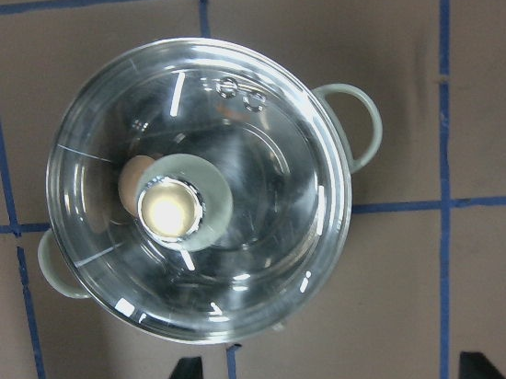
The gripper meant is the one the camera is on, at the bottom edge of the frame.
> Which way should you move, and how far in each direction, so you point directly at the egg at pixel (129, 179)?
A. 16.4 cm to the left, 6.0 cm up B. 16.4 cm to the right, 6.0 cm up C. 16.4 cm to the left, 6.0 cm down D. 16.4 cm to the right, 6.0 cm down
A
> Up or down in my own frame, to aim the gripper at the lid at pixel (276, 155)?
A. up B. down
A
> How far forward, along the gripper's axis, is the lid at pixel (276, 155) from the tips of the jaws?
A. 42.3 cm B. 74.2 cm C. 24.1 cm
C
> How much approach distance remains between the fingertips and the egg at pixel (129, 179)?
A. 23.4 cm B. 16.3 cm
A
